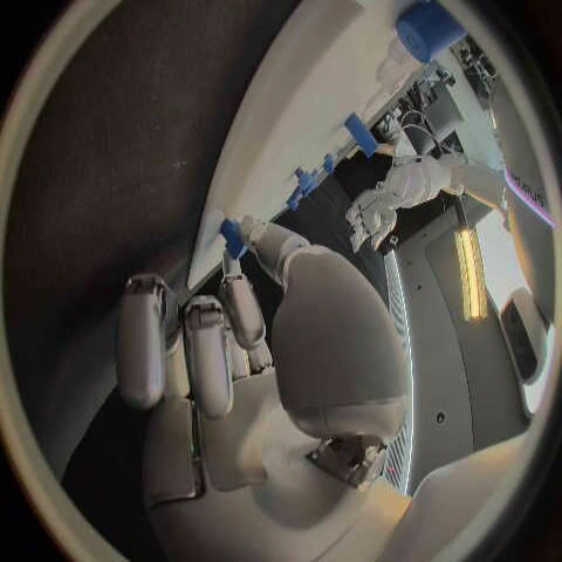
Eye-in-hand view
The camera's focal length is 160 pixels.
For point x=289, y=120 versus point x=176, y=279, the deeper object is point x=176, y=279.
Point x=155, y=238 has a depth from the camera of 76 mm.
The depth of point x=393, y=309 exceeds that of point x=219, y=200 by 1691 mm.
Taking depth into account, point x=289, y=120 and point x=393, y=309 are 2375 mm apart.
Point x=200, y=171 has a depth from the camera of 73 mm.
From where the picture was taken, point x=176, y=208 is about 77 mm away.
